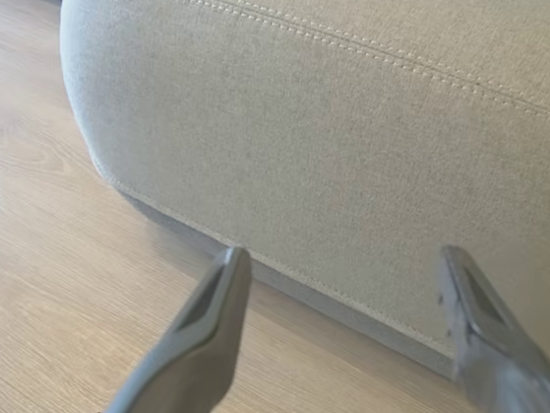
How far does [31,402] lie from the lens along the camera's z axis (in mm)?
498

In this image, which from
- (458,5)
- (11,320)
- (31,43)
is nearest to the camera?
(458,5)

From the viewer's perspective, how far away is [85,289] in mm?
599

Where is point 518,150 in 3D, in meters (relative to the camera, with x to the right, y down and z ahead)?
(0.145, -0.034, 0.271)

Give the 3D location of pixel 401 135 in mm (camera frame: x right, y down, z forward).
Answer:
(82, -47, 308)

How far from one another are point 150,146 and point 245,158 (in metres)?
0.11

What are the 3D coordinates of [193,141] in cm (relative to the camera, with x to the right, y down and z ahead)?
(-6.8, -5.5, 42.7)

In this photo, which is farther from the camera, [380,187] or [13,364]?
[13,364]

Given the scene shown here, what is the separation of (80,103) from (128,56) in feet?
0.35

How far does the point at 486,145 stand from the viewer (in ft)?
0.92

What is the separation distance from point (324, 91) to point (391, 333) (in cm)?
23.5

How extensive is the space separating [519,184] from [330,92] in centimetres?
13.8

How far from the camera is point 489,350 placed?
7.2 centimetres

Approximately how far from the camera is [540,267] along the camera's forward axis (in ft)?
0.96

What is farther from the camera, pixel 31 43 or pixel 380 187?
pixel 31 43

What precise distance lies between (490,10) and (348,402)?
385 millimetres

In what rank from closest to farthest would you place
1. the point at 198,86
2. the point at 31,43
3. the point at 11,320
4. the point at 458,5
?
1. the point at 458,5
2. the point at 198,86
3. the point at 11,320
4. the point at 31,43

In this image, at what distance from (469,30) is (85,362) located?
0.48m

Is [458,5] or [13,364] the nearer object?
[458,5]

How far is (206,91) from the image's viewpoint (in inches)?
15.35

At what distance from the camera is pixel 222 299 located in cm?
9.0

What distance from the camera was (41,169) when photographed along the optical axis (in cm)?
75.8

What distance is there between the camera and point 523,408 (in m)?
0.06
